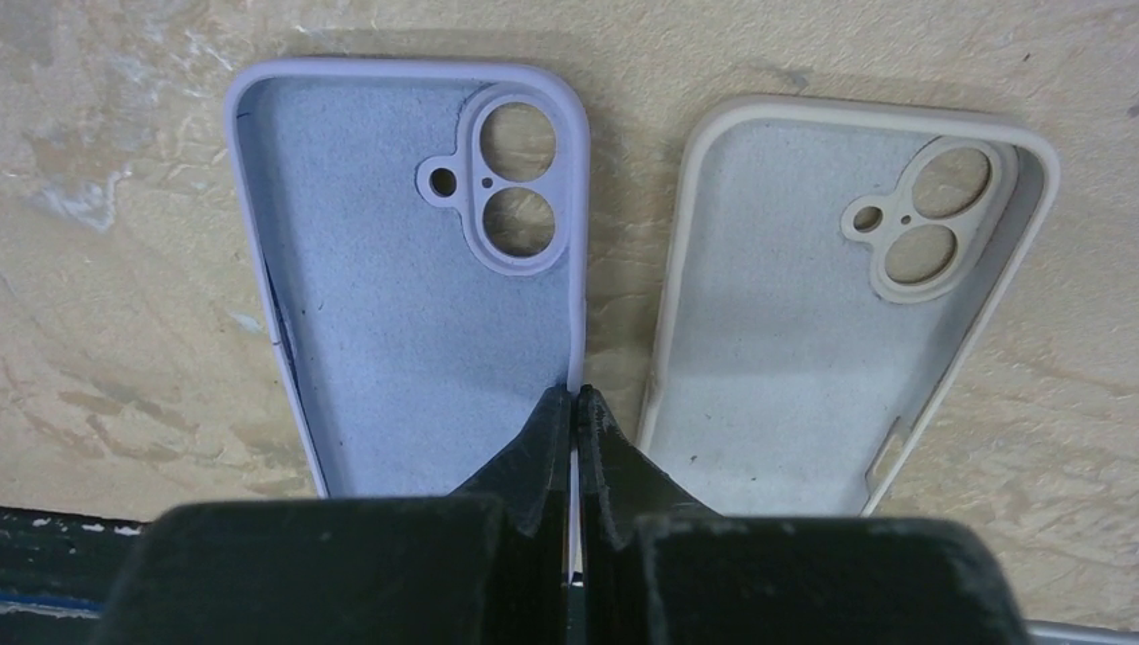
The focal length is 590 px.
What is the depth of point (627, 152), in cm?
12.8
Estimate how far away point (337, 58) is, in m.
0.116
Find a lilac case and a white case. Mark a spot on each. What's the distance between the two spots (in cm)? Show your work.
Lilac case: pixel (429, 325), depth ≈ 15.1 cm
White case: pixel (813, 350), depth ≈ 15.6 cm
Gap across the image ≈ 10.2 cm
Depth gap = 15.6 - 15.1 = 0.5 cm
Total distance = sqrt(gap across the image^2 + depth gap^2) = sqrt(10.2^2 + 0.5^2) = 10.2 cm
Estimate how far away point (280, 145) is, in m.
0.129
